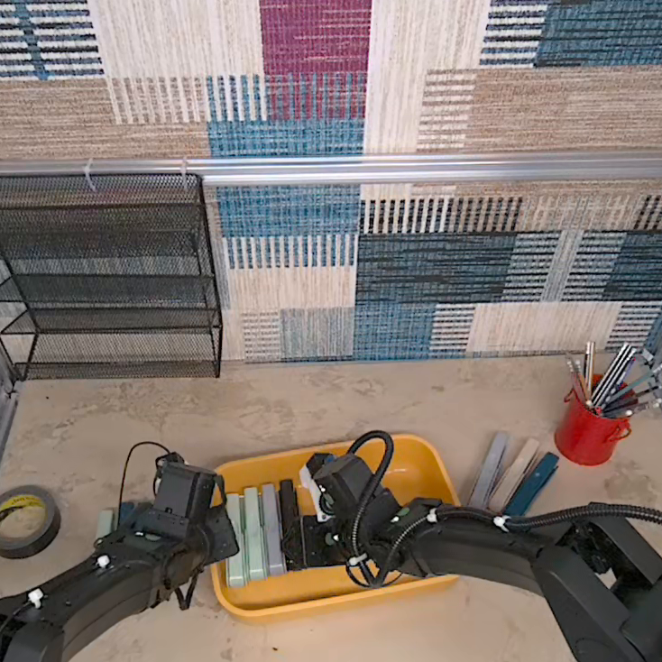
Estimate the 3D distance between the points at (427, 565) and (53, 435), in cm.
71.4
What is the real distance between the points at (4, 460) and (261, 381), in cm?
44.6
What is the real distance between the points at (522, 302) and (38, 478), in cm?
85.8
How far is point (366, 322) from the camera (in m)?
1.207
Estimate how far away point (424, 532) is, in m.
0.693
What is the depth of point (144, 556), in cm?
65.1
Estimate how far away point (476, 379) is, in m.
1.211
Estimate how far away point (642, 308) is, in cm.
119.9
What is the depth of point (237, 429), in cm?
114.9
